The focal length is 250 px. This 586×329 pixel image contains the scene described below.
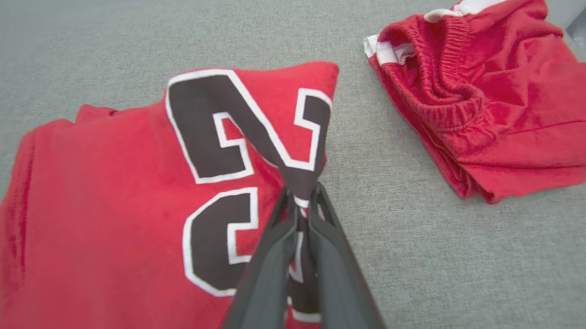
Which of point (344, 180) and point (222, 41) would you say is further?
point (222, 41)

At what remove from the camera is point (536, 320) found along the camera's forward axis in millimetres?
132

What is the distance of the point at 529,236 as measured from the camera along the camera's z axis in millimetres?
150

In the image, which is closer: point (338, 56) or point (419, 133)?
point (419, 133)

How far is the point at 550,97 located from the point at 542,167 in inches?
1.79

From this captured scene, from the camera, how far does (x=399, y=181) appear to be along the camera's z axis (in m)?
0.17

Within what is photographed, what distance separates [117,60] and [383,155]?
262 mm

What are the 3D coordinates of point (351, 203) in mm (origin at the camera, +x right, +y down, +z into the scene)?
(39, 26, 165)

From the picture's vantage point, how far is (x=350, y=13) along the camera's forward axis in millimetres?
252

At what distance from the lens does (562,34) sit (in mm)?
191

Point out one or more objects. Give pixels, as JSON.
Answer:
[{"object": "fabric", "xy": [121, 204]}]

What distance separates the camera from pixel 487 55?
17.8cm

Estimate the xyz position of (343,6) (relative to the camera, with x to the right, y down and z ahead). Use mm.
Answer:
(53, -166, 259)

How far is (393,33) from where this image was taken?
7.36 inches

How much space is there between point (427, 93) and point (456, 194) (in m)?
0.07

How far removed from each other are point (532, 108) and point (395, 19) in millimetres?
150

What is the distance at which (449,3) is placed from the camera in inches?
10.19
